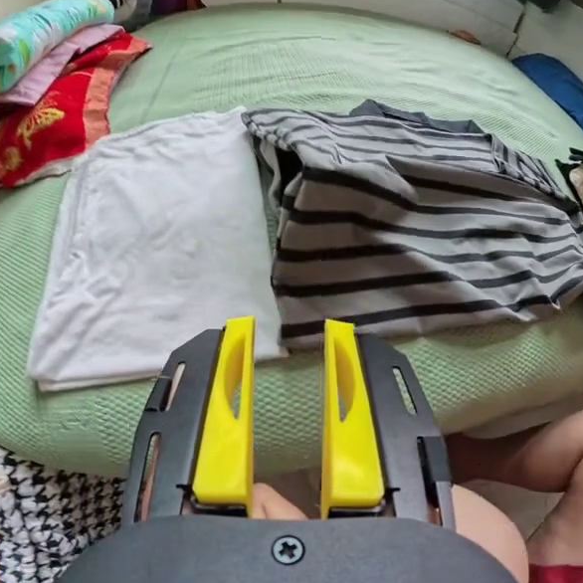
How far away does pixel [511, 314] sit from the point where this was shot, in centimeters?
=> 26.1 cm.
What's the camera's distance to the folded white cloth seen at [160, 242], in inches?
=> 11.2 in.
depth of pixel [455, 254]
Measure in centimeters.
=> 29.4 cm.
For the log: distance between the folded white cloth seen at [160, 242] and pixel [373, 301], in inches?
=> 9.0 in.
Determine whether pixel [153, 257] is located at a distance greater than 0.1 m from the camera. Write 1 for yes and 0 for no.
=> 1
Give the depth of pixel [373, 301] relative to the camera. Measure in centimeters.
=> 26.1 cm.
